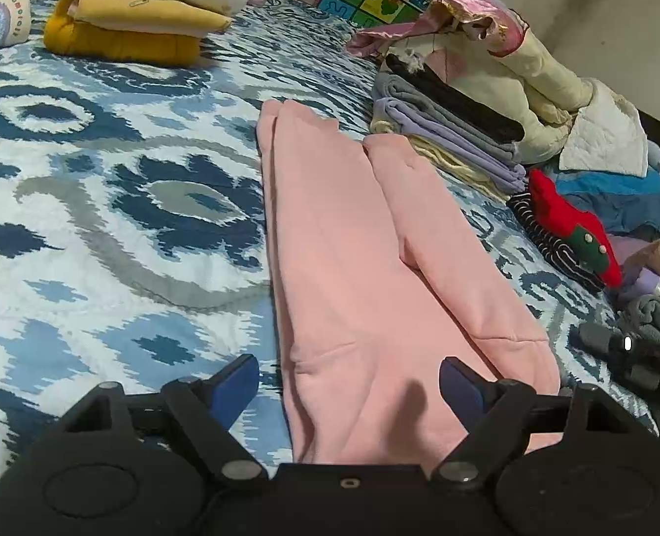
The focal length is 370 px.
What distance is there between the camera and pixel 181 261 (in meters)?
0.163

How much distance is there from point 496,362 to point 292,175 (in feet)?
0.586

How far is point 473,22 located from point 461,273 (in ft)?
2.551

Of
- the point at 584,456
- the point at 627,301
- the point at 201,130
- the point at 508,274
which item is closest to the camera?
the point at 584,456

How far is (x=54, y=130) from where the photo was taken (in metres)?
0.174

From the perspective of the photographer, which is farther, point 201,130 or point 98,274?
point 201,130

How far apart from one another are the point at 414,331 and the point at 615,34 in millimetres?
1991

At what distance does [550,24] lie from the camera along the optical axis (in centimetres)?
142.9

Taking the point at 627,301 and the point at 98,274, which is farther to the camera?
the point at 627,301

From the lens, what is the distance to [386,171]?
32.6cm

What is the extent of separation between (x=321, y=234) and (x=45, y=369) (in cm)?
15.1

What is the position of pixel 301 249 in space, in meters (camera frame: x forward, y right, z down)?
(0.182, -0.014, -0.009)

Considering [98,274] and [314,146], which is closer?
[98,274]

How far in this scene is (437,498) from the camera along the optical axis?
52mm

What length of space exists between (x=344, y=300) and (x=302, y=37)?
1016 millimetres

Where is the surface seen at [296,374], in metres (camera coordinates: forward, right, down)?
(0.138, -0.013, 0.041)

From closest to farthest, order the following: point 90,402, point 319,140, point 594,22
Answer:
point 90,402 < point 319,140 < point 594,22

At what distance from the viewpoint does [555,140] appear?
86.1 centimetres

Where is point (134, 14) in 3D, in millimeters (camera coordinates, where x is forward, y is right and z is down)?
(251, -191, -243)

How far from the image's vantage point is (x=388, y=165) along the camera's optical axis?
0.339 m

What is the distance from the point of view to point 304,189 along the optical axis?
222 millimetres

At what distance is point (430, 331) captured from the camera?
0.212 m

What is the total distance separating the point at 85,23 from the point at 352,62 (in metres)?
0.821
